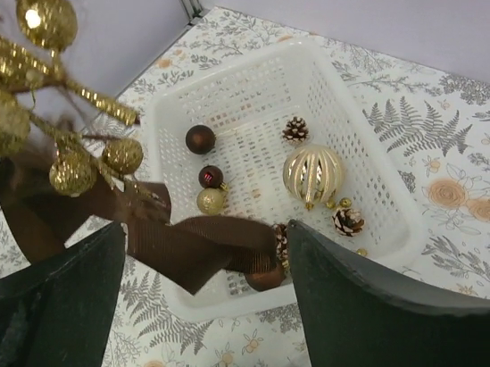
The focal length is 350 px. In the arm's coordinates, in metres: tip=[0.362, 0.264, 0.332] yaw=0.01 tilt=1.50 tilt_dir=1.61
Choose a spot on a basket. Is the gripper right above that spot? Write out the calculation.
Basket: at (246, 98)
Spot straight below the gripper: (299, 355)
Error right in the picture ≈ -0.018 m
Error up in the picture ≈ 0.363 m
Picture right, in the arm's axes = (cos(yaw), sin(yaw)) = (cos(0.01), sin(0.01)) = (1.000, 0.010)
Picture up, in the arm's axes = (-sin(yaw), cos(yaw)) = (-0.010, 1.000)
Move = error right * picture right + error up * picture up = -0.018 * (1.000, 0.010) + 0.363 * (-0.010, 1.000) = (-0.022, 0.363) m
Target = tip + move = (0.362, 0.264) + (-0.022, 0.363) = (0.340, 0.627) m
Distance to move = sqrt((-0.022)^2 + 0.363^2) = 0.364 m
Lined up (within 0.02 m)? 0.364 >= 0.02, so no
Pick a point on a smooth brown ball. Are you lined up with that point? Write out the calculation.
Smooth brown ball: at (201, 138)
Spot straight below the gripper: (299, 355)
Error right in the picture ≈ -0.095 m
Error up in the picture ≈ 0.303 m
Picture right, in the arm's axes = (cos(yaw), sin(yaw)) = (cos(0.01), sin(0.01)) = (1.000, 0.010)
Picture up, in the arm's axes = (-sin(yaw), cos(yaw)) = (-0.010, 1.000)
Move = error right * picture right + error up * picture up = -0.095 * (1.000, 0.010) + 0.303 * (-0.010, 1.000) = (-0.098, 0.302) m
Target = tip + move = (0.362, 0.264) + (-0.098, 0.302) = (0.264, 0.566) m
Distance to move = sqrt((-0.098)^2 + 0.302^2) = 0.318 m
Lined up (within 0.02 m)? 0.318 >= 0.02, so no
